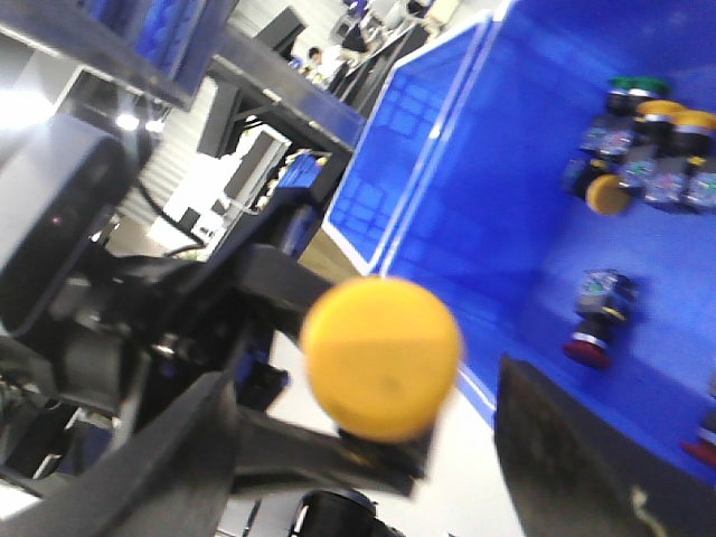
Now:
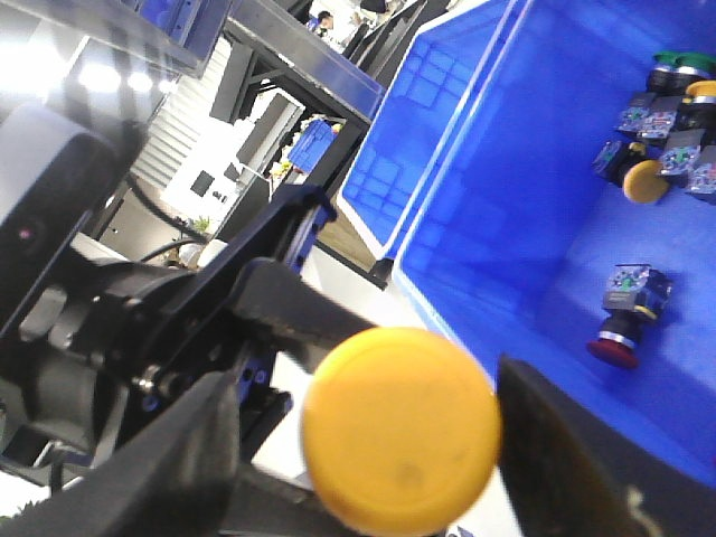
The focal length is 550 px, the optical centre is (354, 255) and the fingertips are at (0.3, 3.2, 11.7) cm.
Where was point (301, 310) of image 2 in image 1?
[297, 286]
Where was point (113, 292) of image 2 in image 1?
[134, 274]
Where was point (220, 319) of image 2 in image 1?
[226, 297]
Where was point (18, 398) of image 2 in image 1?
[48, 372]
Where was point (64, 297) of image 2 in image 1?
[87, 283]
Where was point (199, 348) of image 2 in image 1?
[209, 323]
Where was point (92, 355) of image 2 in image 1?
[119, 325]
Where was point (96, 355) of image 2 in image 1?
[123, 325]
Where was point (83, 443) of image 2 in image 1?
[109, 406]
